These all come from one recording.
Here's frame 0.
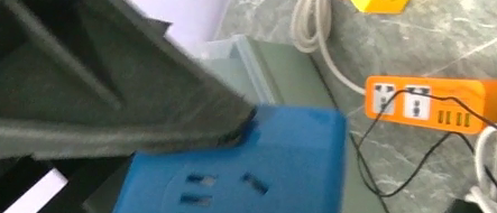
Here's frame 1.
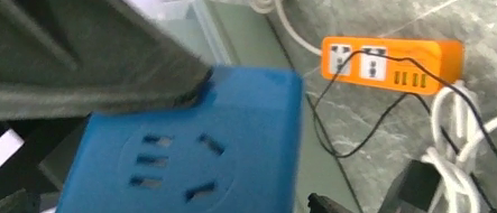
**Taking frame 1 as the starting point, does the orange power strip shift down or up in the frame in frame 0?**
Down.

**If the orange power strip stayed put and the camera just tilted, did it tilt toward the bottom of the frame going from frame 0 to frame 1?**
Yes.

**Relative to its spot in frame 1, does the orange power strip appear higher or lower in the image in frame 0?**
Lower.

